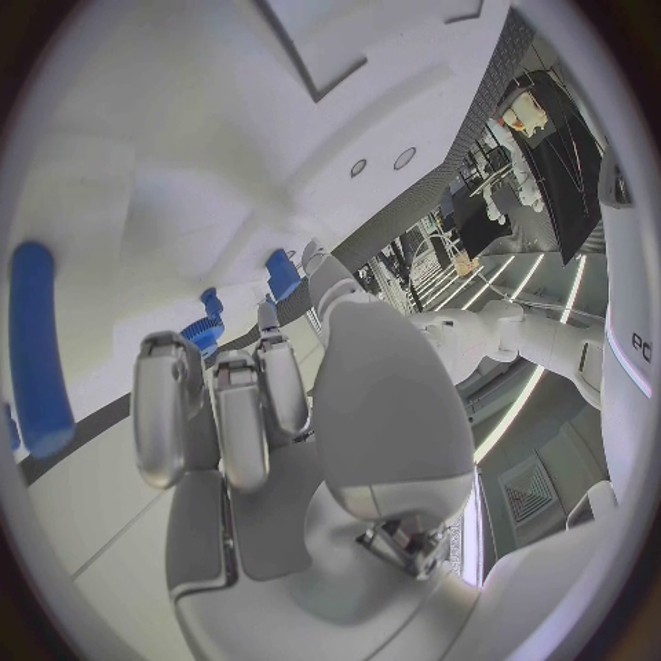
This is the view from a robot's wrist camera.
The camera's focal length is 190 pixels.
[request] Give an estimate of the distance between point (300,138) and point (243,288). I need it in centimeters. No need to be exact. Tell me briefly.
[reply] The straight-line distance between point (300,138) and point (243,288) is 13 centimeters.
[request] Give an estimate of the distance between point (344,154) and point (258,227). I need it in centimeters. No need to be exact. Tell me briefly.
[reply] The straight-line distance between point (344,154) and point (258,227) is 6 centimeters.
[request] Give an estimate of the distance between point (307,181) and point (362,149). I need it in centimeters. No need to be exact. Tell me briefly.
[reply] The straight-line distance between point (307,181) and point (362,149) is 4 centimeters.
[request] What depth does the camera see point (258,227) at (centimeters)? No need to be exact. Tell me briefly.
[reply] The z-distance from the camera to point (258,227) is 10 centimeters.
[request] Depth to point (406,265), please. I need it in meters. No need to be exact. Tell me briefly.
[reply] Point (406,265) appears at a camera distance of 0.70 meters.
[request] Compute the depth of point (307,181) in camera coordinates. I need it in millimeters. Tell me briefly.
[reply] Point (307,181) is at a depth of 92 millimeters.
